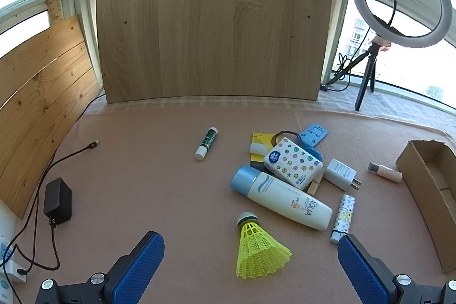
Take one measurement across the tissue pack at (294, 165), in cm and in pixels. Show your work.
Actual span ≈ 7.6 cm
Opposite edges: (272, 148), (312, 179)
Apparent span = √((312 − 272)² + (179 − 148)²) = 51 px
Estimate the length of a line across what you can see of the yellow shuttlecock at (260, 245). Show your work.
Actual span ≈ 4.9 cm
Opposite edges: (238, 245), (285, 246)
Apparent span = √((285 − 238)² + (246 − 245)²) = 47 px
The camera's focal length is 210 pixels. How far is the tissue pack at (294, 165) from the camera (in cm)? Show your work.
Depth = focal length × actual span / apparent span = 210 × 7.6 / 51 = 31.3 cm
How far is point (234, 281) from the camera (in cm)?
22.0
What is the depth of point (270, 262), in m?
0.211
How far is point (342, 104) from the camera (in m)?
0.496
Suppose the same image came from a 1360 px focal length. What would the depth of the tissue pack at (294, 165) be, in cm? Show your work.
Depth = focal length × actual span / apparent span = 1360 × 7.6 / 51 = 202.7 cm
